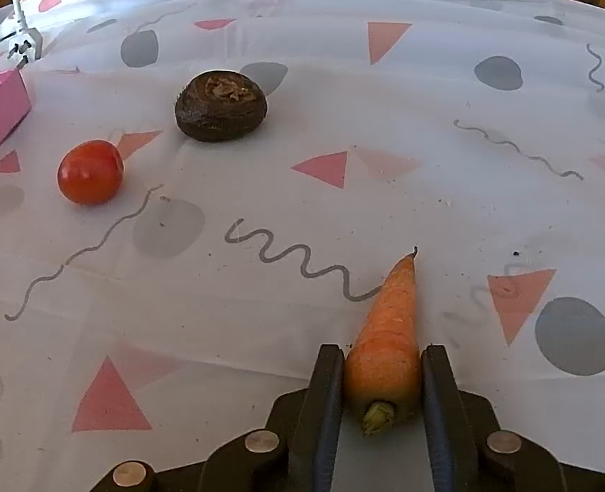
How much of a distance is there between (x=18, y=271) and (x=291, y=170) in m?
0.127

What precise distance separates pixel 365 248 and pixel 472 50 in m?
0.157

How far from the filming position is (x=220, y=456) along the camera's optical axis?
0.078 metres

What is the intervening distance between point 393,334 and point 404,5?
11.27 inches

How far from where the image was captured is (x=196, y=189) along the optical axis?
183 mm

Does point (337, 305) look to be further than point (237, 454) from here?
Yes

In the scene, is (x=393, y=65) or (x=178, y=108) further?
(x=393, y=65)

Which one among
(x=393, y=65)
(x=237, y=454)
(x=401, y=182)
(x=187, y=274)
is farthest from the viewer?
(x=393, y=65)

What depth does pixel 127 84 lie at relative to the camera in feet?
0.823

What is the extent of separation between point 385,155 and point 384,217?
0.128 feet

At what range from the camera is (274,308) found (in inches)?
5.54

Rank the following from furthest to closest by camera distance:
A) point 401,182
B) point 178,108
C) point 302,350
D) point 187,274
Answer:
point 178,108, point 401,182, point 187,274, point 302,350

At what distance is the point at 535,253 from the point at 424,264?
0.144 feet

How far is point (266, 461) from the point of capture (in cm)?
7.6

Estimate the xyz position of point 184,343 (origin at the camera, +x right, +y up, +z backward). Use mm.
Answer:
(-38, -31, -134)

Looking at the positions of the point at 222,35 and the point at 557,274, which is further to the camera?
the point at 222,35

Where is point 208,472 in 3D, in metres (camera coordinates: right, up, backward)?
(-0.019, -0.042, -0.073)

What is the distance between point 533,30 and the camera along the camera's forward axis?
26.6 centimetres

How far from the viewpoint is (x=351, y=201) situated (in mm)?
171

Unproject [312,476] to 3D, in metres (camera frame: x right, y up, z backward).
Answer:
(0.000, -0.043, -0.074)

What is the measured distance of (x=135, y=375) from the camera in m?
0.126

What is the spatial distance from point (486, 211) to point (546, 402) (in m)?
0.082

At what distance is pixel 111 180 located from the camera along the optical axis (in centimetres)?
17.4
